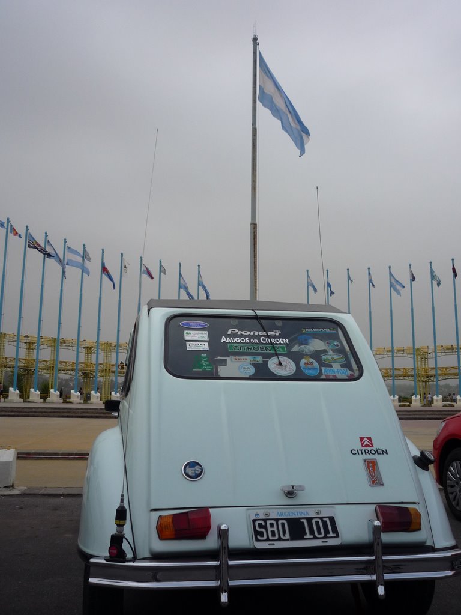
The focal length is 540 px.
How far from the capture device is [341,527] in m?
3.07

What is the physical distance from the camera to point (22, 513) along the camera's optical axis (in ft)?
21.7

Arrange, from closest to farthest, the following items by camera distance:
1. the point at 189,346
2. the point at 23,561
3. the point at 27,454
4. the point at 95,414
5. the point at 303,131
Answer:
1. the point at 189,346
2. the point at 23,561
3. the point at 27,454
4. the point at 303,131
5. the point at 95,414

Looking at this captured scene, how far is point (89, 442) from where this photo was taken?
13.9 meters

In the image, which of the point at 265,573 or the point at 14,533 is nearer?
the point at 265,573

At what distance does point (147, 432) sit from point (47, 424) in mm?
17987

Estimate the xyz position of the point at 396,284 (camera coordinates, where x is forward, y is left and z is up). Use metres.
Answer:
(37.62, -11.55, 1.61)

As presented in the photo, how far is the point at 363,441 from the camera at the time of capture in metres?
3.45

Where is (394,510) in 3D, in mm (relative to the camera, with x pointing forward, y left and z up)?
(3123, -949, -1174)

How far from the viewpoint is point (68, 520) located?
6.36m

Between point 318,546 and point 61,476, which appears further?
point 61,476

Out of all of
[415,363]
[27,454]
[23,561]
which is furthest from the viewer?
[415,363]

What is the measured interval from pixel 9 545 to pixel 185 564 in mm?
3271

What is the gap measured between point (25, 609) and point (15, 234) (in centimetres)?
3113

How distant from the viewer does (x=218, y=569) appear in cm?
276

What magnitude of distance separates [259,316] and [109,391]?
4239 centimetres

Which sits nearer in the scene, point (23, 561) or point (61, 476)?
point (23, 561)

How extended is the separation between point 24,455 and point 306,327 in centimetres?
884

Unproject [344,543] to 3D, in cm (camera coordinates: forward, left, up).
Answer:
(302, -64, -132)

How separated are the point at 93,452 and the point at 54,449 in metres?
8.88

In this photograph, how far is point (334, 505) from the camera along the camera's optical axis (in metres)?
3.15

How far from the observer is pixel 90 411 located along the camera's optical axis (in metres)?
26.8

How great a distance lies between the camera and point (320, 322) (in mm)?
4301
